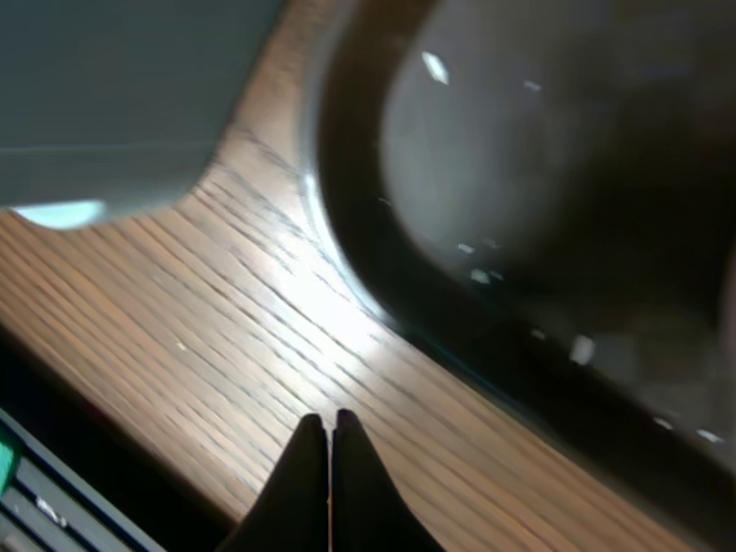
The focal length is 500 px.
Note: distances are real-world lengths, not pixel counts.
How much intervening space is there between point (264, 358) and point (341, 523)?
0.08 metres

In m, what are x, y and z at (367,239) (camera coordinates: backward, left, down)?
(-0.113, 0.001, -0.008)

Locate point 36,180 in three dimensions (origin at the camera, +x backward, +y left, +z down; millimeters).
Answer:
(-81, 58, -17)

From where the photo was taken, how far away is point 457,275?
0.12m

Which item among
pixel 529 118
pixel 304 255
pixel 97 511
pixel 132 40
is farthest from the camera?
pixel 97 511

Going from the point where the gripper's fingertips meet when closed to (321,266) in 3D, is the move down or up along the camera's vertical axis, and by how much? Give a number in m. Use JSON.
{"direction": "up", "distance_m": 0.037}

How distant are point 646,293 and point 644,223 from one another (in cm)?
1.5

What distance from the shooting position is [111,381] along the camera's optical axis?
6.39 inches

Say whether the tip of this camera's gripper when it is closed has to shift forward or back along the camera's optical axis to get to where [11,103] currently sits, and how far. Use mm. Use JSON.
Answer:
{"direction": "back", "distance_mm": 28}

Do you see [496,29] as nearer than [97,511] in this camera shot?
Yes

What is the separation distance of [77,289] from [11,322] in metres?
0.04

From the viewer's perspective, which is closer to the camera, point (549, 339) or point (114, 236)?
point (549, 339)

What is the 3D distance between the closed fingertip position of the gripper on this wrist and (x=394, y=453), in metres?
0.05

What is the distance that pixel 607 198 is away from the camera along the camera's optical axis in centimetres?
10.3

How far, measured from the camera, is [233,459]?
15.7cm

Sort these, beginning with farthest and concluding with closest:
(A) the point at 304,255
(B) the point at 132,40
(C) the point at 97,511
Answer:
(C) the point at 97,511 > (A) the point at 304,255 > (B) the point at 132,40

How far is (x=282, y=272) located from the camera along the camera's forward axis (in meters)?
0.13

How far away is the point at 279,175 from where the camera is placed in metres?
0.12

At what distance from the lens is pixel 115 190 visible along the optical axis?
0.10 meters

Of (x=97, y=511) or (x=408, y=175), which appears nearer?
(x=408, y=175)

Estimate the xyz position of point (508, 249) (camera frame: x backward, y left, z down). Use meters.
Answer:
(-0.111, -0.030, -0.006)

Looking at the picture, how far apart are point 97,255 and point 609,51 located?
0.14 meters

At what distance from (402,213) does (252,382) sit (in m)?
0.07

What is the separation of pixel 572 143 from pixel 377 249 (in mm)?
45

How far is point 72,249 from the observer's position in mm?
148

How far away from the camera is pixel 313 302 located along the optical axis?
0.13 metres

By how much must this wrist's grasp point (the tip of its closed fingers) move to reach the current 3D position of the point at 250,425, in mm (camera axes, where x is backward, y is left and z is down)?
(-56, 27, 12)
